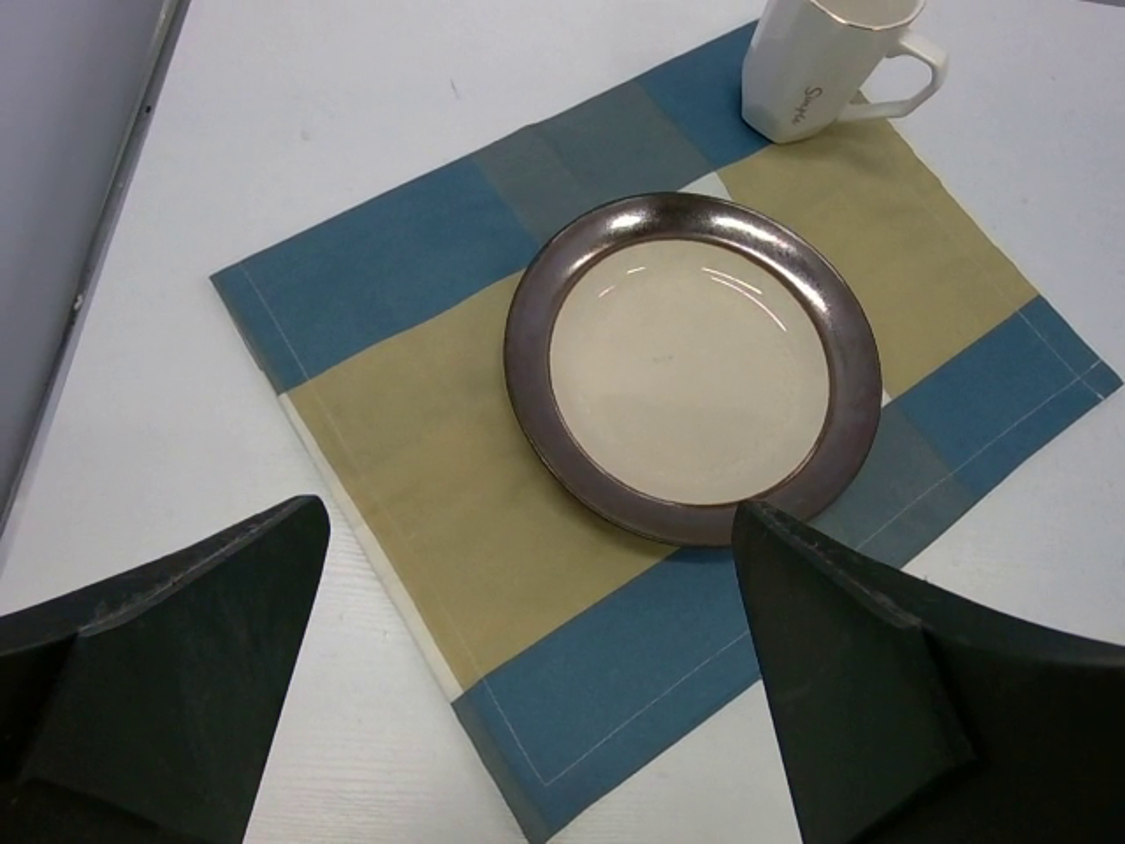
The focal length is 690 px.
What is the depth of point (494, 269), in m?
0.43
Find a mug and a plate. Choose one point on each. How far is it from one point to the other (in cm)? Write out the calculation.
Mug: pixel (814, 51), depth ≈ 40.4 cm
Plate: pixel (693, 359), depth ≈ 41.6 cm
Offset in the image plane ≈ 19.5 cm
Depth offset = 41.6 - 40.4 = 1.2 cm
Distance = √(offset in the image plane² + depth offset²) = √(19.5² + 1.2²) = 19.5 cm
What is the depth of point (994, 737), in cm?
6.2
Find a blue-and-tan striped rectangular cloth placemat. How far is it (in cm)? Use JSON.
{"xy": [580, 640], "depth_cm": 36.7}
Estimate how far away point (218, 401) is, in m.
0.39
